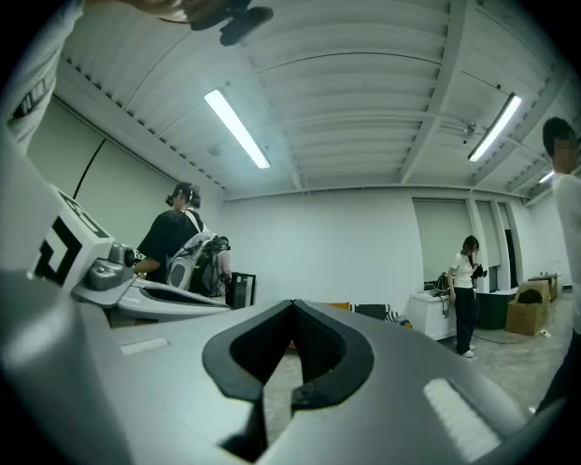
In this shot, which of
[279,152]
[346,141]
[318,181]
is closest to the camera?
[346,141]

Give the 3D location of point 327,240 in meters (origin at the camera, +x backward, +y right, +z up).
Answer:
(-2.806, 0.745, -0.161)

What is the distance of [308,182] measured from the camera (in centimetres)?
310.9

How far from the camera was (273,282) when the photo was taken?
9.507ft

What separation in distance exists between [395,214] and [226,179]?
401.0 cm

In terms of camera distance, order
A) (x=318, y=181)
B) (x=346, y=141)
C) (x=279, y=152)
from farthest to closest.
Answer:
(x=318, y=181) > (x=279, y=152) > (x=346, y=141)

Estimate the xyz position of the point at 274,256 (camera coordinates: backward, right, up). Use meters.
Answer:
(-3.067, -0.358, -0.523)

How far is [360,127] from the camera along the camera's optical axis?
1696mm

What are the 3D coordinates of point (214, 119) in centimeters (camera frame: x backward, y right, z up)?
(-172.3, -120.1, 178.5)

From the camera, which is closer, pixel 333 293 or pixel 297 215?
pixel 333 293

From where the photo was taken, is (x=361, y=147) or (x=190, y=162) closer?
(x=361, y=147)

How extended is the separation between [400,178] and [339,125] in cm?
169.7

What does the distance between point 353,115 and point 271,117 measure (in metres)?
1.142

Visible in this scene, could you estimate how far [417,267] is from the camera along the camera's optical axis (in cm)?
210.1

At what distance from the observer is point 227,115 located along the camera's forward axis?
51.20 inches

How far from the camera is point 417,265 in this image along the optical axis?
211.0 cm

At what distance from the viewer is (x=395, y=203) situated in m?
2.557

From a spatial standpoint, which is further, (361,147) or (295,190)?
(295,190)

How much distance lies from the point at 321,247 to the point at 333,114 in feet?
7.550

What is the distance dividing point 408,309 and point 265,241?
323.5 cm

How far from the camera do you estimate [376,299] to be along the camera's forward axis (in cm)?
219.9

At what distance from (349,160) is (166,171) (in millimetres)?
3744

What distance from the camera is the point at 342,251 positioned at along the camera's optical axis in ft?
8.703
